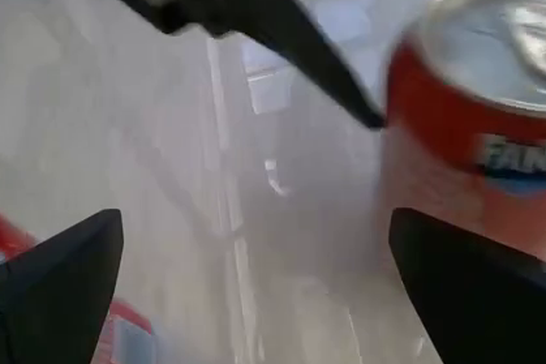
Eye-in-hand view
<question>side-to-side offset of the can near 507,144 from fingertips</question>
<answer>Around 5.5 cm to the right.</answer>
